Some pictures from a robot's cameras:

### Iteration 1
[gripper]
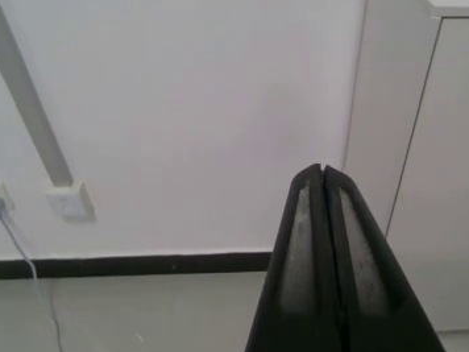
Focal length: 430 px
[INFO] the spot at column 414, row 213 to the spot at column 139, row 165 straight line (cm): 52.3

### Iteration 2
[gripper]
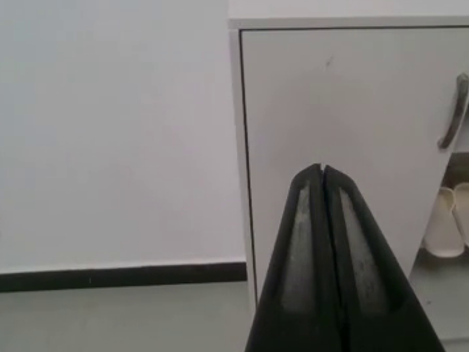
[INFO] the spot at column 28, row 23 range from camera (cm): 66.4
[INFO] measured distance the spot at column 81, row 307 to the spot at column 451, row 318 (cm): 80.1
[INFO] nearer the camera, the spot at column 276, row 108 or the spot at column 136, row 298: spot at column 276, row 108

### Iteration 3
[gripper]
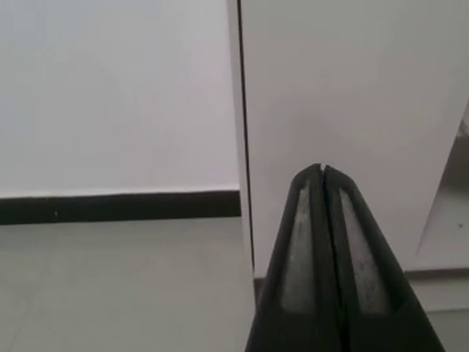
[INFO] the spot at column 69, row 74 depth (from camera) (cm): 71.3

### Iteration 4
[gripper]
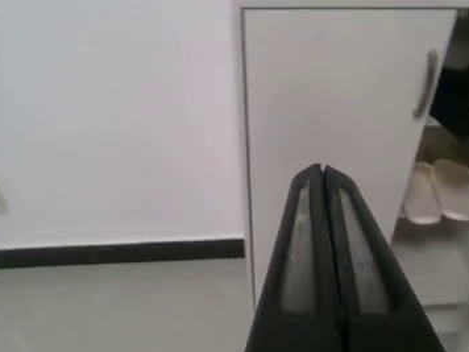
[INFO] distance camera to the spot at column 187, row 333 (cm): 96.5
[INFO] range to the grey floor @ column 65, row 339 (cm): 97.8
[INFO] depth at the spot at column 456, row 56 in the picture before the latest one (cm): 39.6

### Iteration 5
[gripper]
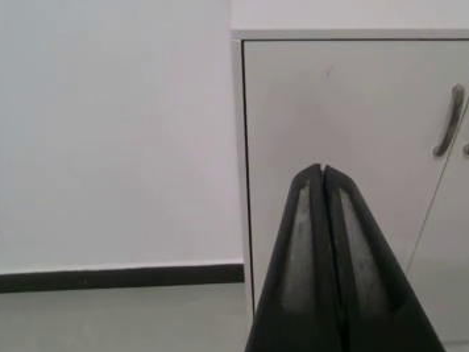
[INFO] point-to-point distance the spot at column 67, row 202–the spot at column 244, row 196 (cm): 51.4
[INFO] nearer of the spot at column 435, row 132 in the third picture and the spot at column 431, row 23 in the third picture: spot at column 431, row 23 in the third picture
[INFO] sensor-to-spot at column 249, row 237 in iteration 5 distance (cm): 54.3
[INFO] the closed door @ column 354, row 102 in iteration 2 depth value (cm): 42.0
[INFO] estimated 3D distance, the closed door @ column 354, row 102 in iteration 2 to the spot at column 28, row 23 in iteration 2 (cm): 49.6
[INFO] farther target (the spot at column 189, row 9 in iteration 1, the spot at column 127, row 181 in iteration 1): spot at column 127, row 181 in iteration 1
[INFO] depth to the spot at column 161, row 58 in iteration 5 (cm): 68.9
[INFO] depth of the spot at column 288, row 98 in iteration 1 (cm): 74.8
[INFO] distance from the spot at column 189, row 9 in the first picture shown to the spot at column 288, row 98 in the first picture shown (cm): 21.1
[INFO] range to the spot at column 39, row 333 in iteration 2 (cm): 98.4
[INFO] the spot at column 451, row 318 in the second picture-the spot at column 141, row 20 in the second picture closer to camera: spot at column 141, row 20 in the second picture
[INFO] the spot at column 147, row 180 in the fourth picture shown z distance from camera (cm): 95.0
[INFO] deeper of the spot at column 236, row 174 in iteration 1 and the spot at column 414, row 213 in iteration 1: spot at column 236, row 174 in iteration 1
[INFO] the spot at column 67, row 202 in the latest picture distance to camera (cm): 88.5
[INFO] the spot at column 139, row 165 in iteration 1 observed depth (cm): 85.4
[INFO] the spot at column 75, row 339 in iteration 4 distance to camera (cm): 97.8
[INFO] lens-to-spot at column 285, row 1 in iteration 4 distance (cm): 43.8
